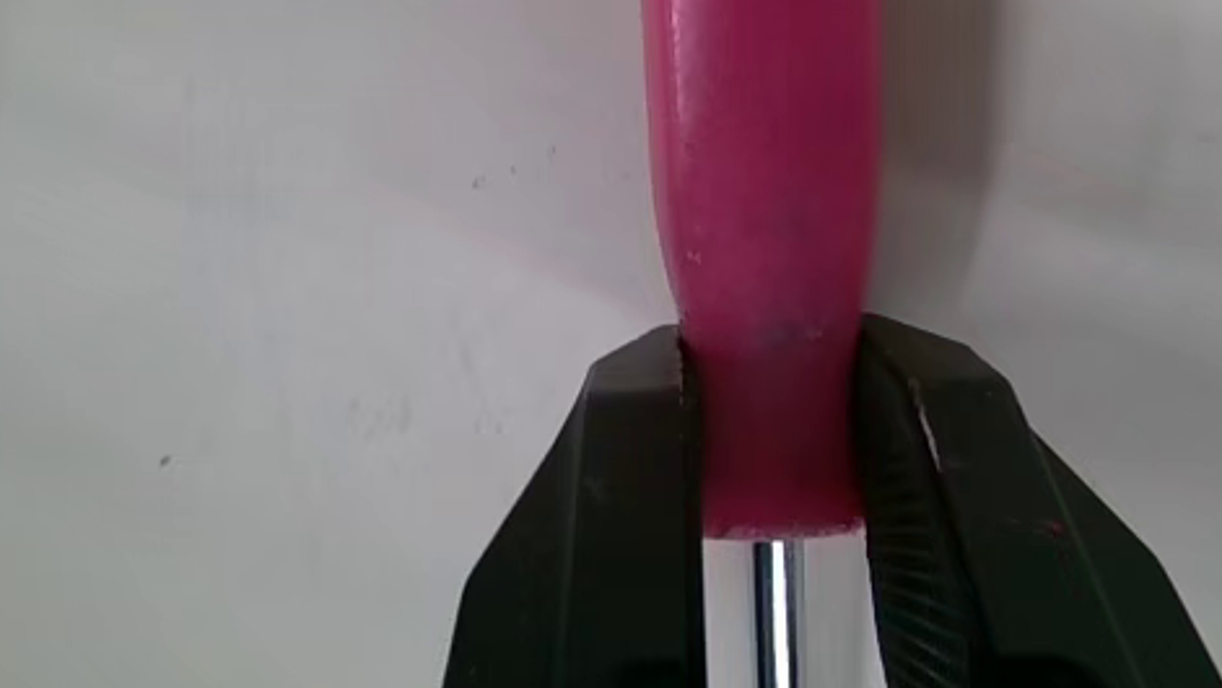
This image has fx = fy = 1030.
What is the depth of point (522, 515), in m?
0.070
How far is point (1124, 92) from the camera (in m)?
0.095
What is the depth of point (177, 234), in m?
0.126
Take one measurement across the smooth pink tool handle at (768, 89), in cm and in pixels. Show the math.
Real size ≈ 1.9 cm
Opposite edges: (649, 91), (878, 89)
Size in the image = √((878 − 649)² + (91 − 89)²) = 229 px
